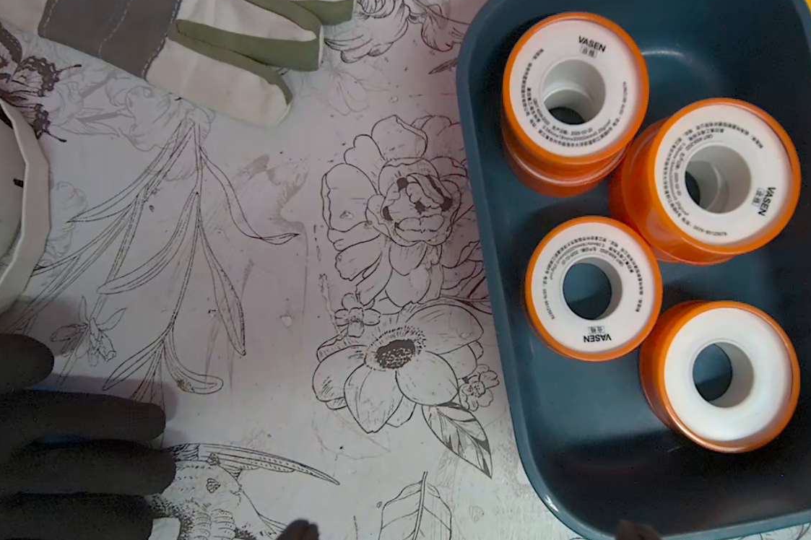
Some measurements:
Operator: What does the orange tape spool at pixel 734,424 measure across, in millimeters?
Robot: roughly 76 millimeters
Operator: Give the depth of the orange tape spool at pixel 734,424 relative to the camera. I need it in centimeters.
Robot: Looks like 24.0 centimeters.
